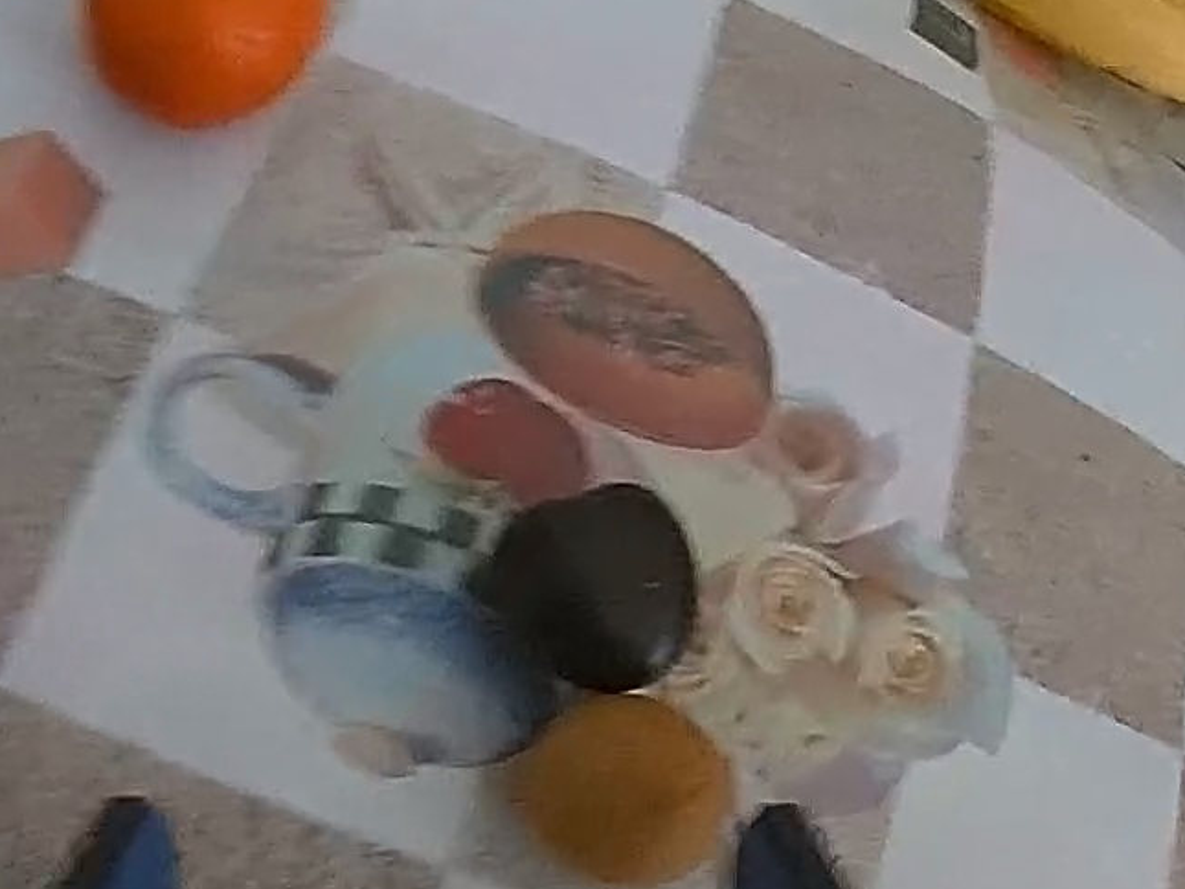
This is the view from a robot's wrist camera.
Q: Loading items starting from the right side of the image, is the orange at (x=206, y=8) loaded before or after the dark plum at (x=596, y=586)?
A: after
Q: Picture a shutter sliding down over the image from the top. Which gets covered first: the orange at (x=206, y=8) or the dark plum at (x=596, y=586)?
A: the orange
Q: To shrink the gap between the orange at (x=206, y=8) and the small brown fruit at (x=623, y=788), which way in the picture should the orange at (x=206, y=8) be slid, right or left?
A: right
Q: If objects were handed over in order from the top of the image to the bottom, which of the orange at (x=206, y=8) or the small brown fruit at (x=623, y=788) would be handed over first?
A: the orange
Q: Which of the dark plum at (x=596, y=586) or the small brown fruit at (x=623, y=788) sits with a smaller gap to the image's lower border?
A: the small brown fruit
